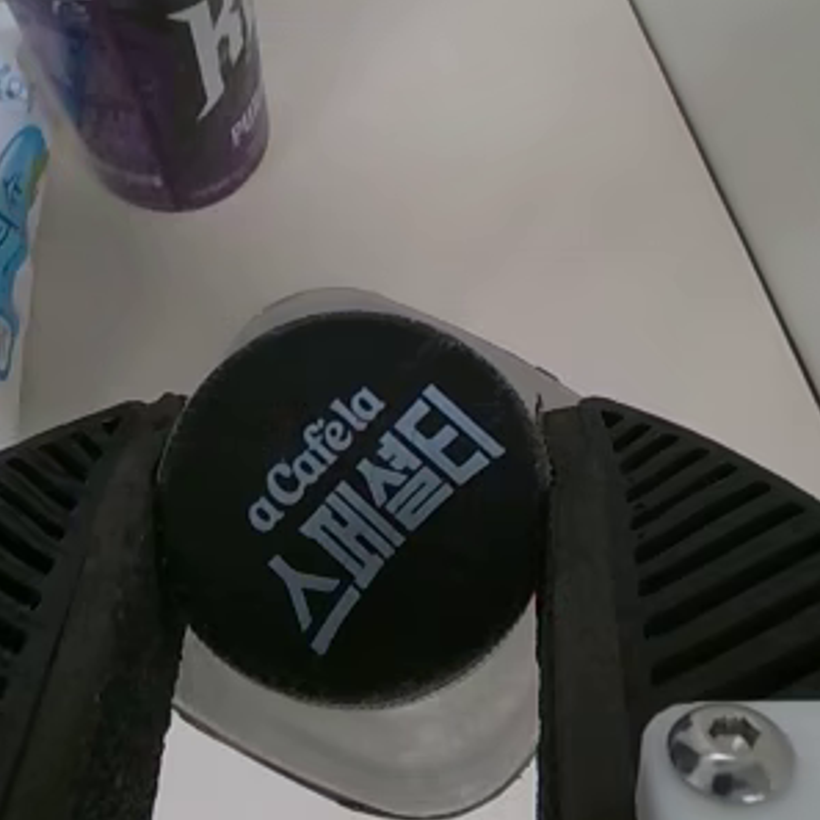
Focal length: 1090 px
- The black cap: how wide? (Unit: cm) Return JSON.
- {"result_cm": 3.6}
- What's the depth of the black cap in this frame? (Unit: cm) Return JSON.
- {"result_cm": 10.1}
